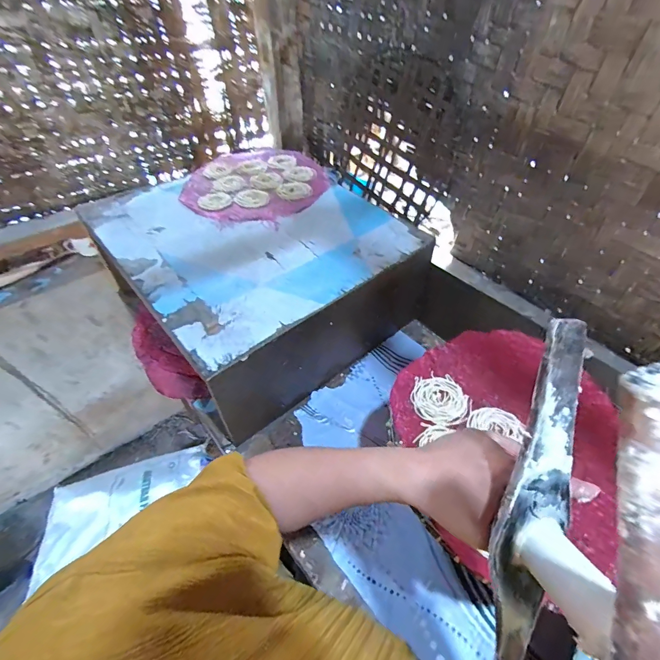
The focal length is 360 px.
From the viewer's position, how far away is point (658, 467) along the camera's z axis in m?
0.12

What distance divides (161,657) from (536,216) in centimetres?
84.3

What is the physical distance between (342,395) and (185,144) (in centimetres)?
86.5

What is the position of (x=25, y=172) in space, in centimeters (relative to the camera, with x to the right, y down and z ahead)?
(-74.0, -38.3, 86.7)

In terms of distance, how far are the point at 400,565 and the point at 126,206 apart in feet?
2.83

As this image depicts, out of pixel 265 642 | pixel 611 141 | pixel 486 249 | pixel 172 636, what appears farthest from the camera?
pixel 486 249

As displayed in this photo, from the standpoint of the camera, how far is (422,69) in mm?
772

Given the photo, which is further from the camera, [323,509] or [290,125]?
[290,125]

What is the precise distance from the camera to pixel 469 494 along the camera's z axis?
0.902 feet

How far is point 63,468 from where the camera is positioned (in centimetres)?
130.1

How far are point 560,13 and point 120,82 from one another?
3.089 ft

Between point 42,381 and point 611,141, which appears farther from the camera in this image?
point 42,381

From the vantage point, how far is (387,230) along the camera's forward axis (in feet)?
2.45

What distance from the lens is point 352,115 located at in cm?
98.3

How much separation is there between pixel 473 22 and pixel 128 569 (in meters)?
0.91

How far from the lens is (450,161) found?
2.599 feet

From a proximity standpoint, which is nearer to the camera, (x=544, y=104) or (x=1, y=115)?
(x=544, y=104)

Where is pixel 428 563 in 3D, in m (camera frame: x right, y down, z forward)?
(0.153, 0.363, 0.555)

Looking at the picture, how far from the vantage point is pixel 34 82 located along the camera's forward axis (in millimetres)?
770

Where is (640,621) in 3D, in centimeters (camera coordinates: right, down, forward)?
(12.6, 11.8, 14.5)

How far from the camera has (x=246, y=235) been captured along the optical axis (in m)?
0.74

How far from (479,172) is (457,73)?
196 mm

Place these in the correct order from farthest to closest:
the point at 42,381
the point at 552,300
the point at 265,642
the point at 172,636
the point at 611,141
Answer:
the point at 42,381, the point at 552,300, the point at 611,141, the point at 265,642, the point at 172,636
